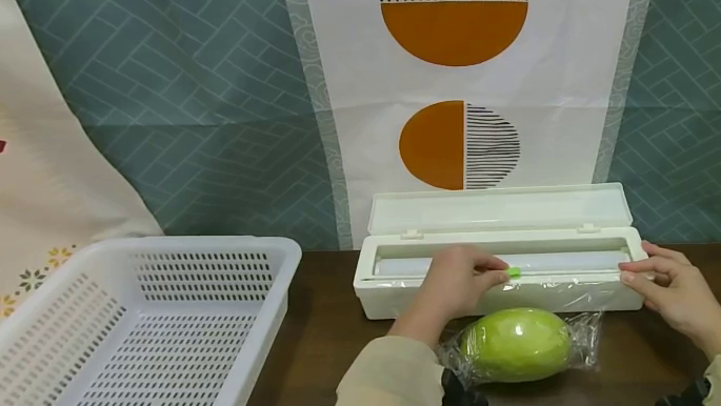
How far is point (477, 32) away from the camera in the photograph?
510 millimetres

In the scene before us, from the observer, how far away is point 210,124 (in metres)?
0.597

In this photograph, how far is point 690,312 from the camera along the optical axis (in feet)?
1.405

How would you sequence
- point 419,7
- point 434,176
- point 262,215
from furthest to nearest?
point 262,215 > point 434,176 > point 419,7

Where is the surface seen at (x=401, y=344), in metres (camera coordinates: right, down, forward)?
(0.034, 0.129, 0.415)

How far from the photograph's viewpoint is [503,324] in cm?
49.0

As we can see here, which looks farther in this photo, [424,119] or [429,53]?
[424,119]

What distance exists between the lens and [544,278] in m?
0.525

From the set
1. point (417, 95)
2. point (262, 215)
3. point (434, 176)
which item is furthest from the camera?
point (262, 215)

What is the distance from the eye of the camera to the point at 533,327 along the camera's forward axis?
0.478 meters

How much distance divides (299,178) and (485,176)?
247mm

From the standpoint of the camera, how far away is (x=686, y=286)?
443 mm

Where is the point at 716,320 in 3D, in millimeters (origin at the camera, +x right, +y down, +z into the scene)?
(331, 126, 413)

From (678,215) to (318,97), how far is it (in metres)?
0.501

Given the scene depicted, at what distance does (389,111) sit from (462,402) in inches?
14.48

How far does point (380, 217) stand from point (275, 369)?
22.5cm

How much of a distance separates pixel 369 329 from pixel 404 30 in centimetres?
39.0

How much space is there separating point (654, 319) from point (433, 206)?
1.021 feet

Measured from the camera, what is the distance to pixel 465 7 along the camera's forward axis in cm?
49.6

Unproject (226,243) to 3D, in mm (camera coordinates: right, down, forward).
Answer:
(-153, 52, 645)

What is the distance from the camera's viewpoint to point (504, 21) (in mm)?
496

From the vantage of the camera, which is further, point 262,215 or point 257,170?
point 262,215
